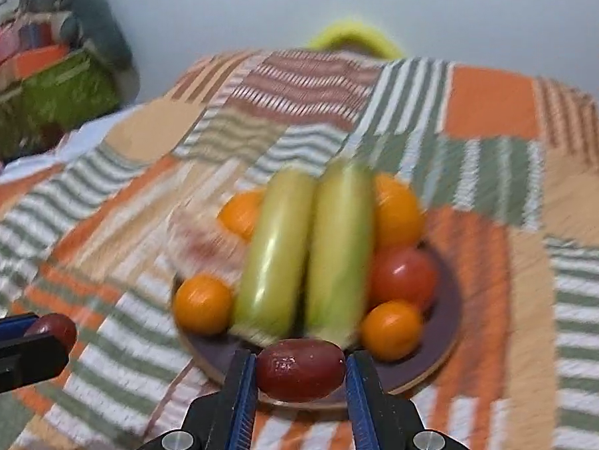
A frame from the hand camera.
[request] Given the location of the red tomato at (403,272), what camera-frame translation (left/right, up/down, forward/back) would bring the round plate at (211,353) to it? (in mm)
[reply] 112 mm to the right, then 46 mm up, then 14 mm forward
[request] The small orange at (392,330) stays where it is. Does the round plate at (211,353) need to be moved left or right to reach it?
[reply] right
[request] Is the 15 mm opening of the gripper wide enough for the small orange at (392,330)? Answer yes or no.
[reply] no
